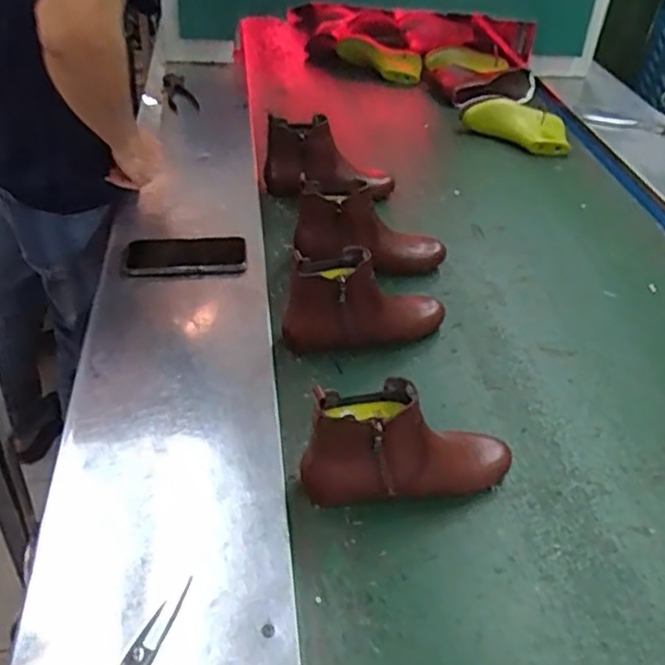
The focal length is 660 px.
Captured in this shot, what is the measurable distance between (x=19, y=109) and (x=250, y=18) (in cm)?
74.7

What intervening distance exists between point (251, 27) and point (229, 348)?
1128 millimetres

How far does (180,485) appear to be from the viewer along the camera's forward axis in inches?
26.32

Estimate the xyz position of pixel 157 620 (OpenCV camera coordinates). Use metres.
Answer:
(-0.148, 0.243, 0.560)

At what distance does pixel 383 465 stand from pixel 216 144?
2.665 ft

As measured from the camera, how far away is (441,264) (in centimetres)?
105.3

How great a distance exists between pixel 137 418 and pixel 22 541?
30.1 centimetres

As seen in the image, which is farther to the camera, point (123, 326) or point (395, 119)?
point (395, 119)

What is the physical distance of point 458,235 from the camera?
1.128m

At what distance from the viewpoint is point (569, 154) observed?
139.5 cm

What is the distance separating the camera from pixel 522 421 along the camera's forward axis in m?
0.811

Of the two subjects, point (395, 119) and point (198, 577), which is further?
point (395, 119)

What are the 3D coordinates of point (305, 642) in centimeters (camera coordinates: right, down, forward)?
(-2.3, 26.6, 56.8)

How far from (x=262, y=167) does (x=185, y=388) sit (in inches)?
22.28

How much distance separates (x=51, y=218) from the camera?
3.399 ft

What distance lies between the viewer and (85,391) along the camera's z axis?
756 millimetres

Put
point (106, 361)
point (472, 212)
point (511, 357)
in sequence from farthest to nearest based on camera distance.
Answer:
point (472, 212) > point (511, 357) > point (106, 361)

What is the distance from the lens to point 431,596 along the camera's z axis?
632mm

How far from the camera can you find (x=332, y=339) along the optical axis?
86.1 centimetres

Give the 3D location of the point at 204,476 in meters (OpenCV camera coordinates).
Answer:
(-0.131, 0.147, 0.678)

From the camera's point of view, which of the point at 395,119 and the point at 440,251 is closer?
the point at 440,251

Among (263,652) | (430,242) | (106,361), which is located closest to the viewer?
(263,652)

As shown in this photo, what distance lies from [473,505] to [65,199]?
75.9cm
